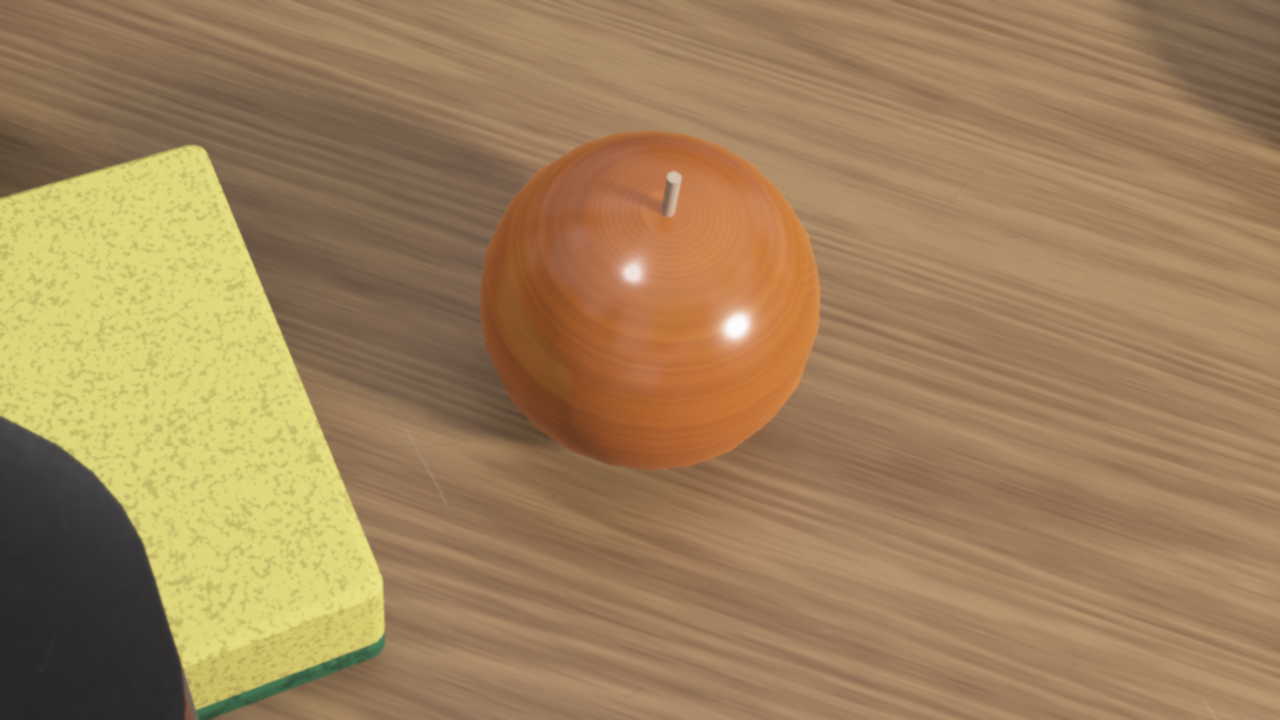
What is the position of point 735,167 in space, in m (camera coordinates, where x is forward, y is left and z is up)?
(0.340, -0.017, 0.035)

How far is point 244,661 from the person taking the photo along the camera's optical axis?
318 millimetres

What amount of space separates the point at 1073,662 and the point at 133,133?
22.2 centimetres

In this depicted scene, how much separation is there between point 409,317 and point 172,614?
9.1 centimetres

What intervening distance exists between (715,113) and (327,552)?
14.8 cm

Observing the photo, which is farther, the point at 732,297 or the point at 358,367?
the point at 358,367

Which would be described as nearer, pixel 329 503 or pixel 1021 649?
pixel 329 503

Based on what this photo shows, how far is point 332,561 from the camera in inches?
12.56

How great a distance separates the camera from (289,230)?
0.388 m

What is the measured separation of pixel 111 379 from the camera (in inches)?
13.08

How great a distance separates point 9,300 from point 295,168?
0.253 feet

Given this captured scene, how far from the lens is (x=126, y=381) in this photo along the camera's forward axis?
33.2 cm

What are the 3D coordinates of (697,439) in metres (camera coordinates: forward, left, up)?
(0.336, -0.010, -0.014)

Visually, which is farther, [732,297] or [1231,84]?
[1231,84]

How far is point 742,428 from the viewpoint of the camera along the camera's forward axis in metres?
0.340

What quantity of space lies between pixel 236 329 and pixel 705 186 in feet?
0.293

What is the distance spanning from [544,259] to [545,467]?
0.178 ft

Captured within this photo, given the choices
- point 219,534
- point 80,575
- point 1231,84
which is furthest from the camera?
point 1231,84

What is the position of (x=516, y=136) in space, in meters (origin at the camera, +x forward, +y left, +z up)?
(0.406, 0.027, 0.049)

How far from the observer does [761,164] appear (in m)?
0.409

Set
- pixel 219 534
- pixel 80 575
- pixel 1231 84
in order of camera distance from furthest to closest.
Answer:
pixel 1231 84 → pixel 219 534 → pixel 80 575

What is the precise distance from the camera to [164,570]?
1.034 ft

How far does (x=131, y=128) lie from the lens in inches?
15.63
